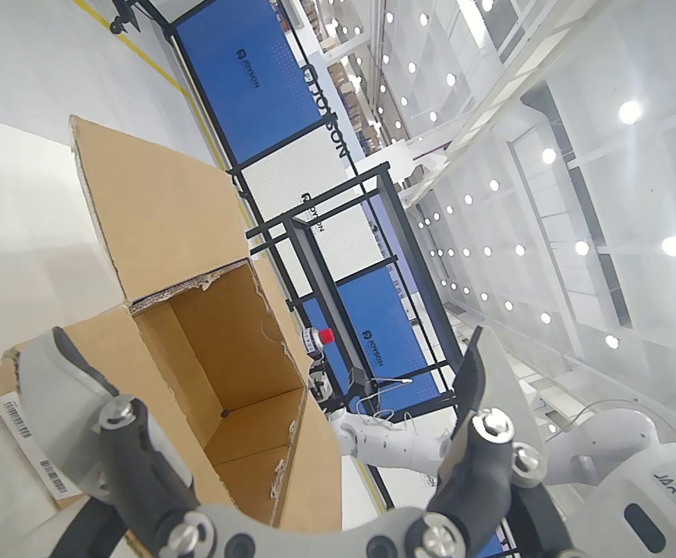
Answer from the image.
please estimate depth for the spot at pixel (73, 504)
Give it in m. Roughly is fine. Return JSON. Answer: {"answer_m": 0.2}
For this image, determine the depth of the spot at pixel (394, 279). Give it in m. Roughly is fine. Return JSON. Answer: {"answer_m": 3.3}
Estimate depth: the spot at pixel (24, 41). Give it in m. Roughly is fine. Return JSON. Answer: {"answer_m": 1.4}
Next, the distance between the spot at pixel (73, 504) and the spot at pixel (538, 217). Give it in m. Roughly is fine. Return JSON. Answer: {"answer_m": 6.0}
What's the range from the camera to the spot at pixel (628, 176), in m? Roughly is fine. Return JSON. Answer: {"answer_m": 4.0}
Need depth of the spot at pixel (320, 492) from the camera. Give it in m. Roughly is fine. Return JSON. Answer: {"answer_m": 0.4}
